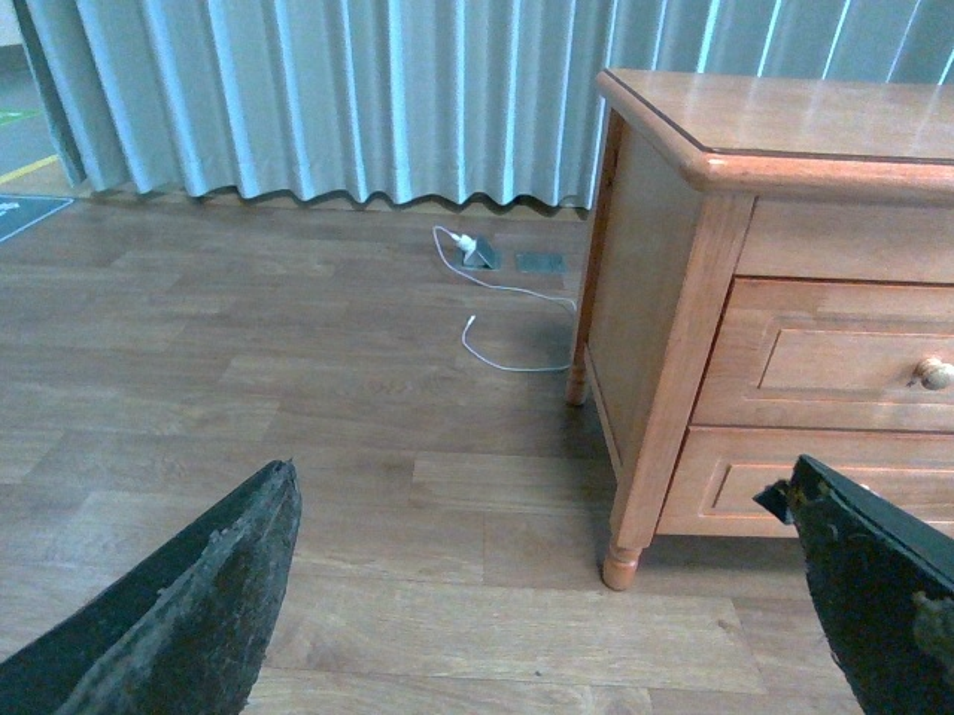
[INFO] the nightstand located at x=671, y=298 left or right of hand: Right.
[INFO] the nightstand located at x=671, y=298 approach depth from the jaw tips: 36.2 cm.
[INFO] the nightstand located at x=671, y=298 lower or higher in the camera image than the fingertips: Higher.
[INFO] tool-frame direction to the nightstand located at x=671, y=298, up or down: Down.
